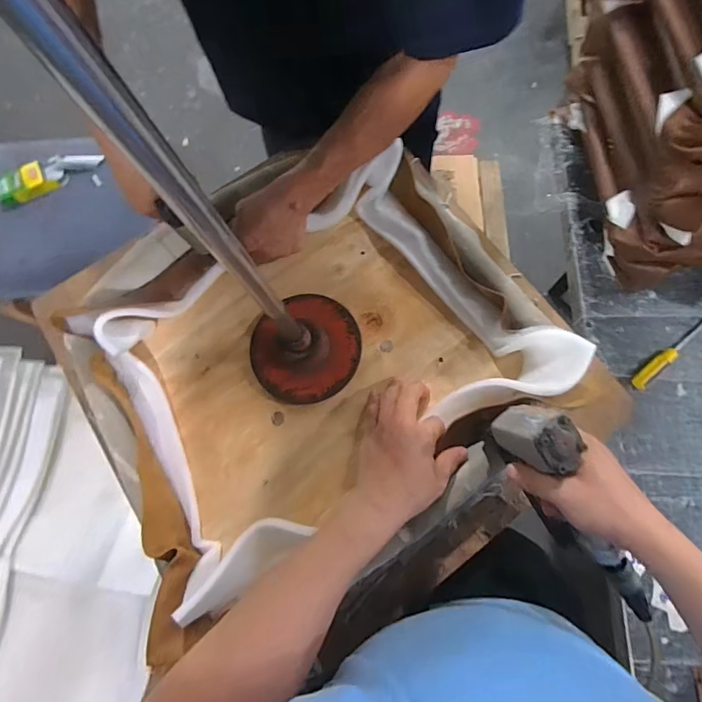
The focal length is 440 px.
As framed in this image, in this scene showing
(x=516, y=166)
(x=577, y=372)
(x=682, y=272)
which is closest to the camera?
(x=577, y=372)

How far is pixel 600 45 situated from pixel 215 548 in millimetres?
1068

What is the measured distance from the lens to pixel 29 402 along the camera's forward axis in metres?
1.441

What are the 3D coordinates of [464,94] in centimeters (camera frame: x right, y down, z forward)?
(54.8, -124.3, 197.2)

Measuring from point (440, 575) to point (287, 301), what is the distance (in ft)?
1.311

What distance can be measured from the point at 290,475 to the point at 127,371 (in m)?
0.253

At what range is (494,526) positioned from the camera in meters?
0.574

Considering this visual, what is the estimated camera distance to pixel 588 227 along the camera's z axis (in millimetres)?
950

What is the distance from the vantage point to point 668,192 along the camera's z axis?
64.0 cm

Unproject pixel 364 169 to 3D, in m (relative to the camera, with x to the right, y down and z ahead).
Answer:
(0.020, -0.247, 0.574)

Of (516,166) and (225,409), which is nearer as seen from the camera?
(225,409)

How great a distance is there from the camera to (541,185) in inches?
43.09

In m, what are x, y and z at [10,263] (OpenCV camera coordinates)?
(-0.872, -0.233, 1.187)

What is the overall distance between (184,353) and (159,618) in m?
0.300

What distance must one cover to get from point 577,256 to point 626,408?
0.477 metres

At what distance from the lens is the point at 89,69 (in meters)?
0.162

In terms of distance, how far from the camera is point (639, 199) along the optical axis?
0.735 metres

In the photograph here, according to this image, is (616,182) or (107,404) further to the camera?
(616,182)

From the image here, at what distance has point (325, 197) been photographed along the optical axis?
58.6 cm

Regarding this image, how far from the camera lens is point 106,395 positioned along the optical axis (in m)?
0.588

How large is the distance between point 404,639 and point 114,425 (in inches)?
16.48

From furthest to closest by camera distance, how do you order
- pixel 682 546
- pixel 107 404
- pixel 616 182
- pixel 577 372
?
pixel 616 182 → pixel 107 404 → pixel 577 372 → pixel 682 546

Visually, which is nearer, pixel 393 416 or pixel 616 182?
pixel 393 416
